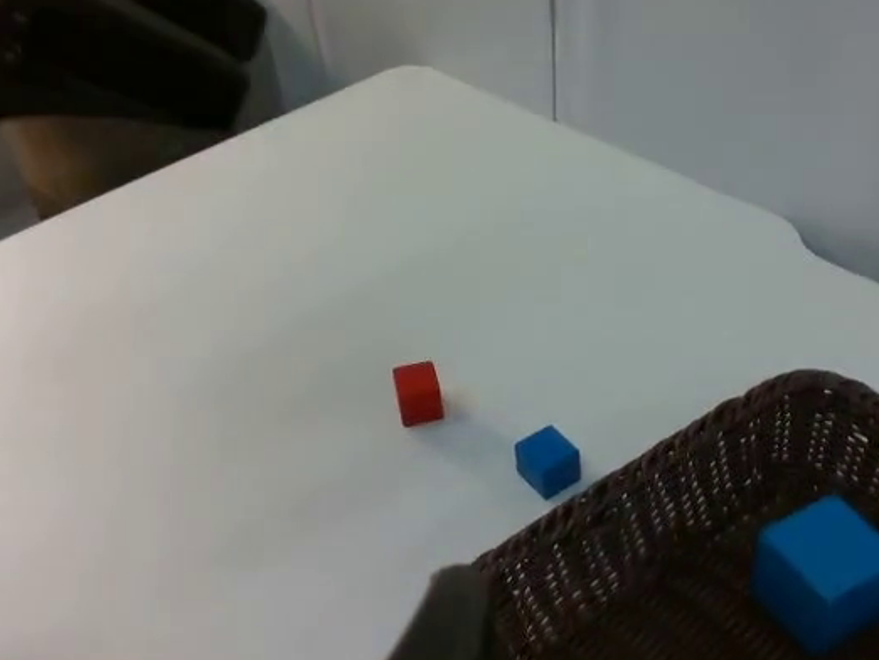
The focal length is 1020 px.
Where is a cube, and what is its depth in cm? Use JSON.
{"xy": [827, 569], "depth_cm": 50.5}
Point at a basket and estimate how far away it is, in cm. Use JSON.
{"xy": [642, 490], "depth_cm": 55.5}
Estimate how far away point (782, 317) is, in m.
0.764
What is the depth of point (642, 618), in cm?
55.3
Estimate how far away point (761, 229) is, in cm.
85.2
